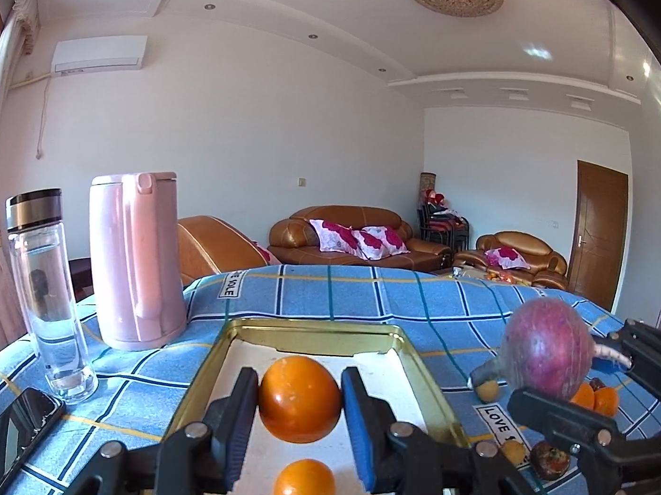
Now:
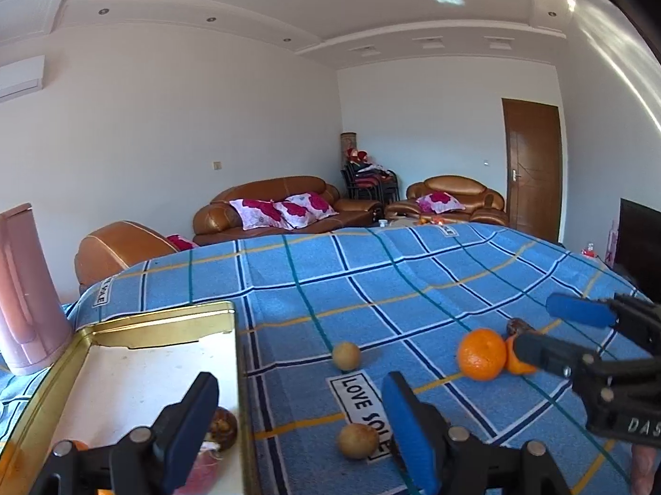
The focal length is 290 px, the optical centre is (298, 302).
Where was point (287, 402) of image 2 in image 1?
hidden
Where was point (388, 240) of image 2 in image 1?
[498, 294]
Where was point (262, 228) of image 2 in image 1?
[339, 252]
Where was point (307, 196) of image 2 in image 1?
[384, 229]
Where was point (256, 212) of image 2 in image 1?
[335, 235]
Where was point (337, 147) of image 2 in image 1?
[416, 185]
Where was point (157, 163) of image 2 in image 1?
[244, 168]
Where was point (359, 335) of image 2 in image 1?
hidden
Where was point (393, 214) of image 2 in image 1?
[462, 263]
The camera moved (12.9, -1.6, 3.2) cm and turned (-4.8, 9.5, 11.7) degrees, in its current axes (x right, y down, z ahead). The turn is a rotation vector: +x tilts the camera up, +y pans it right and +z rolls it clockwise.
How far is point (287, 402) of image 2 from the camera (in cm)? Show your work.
In image 1: hidden, so can't triangulate
Depth by eye ≈ 22.8 cm
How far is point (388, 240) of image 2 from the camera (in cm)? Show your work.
In image 1: (498, 294)
Lens distortion: too large to triangulate
Depth by eye ≈ 46.0 cm
